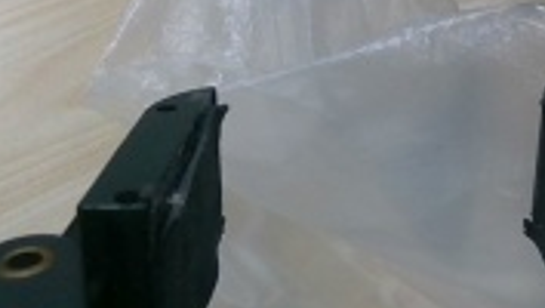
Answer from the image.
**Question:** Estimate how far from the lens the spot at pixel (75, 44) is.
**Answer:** About 25.8 centimeters.

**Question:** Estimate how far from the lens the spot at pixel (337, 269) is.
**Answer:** About 19.7 centimeters.

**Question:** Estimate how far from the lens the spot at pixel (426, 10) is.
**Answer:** About 17.8 centimeters.

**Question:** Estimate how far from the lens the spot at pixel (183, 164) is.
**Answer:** About 8.5 centimeters.

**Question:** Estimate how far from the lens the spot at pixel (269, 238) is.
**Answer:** About 20.2 centimeters.

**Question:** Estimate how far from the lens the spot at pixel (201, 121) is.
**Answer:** About 9.6 centimeters.

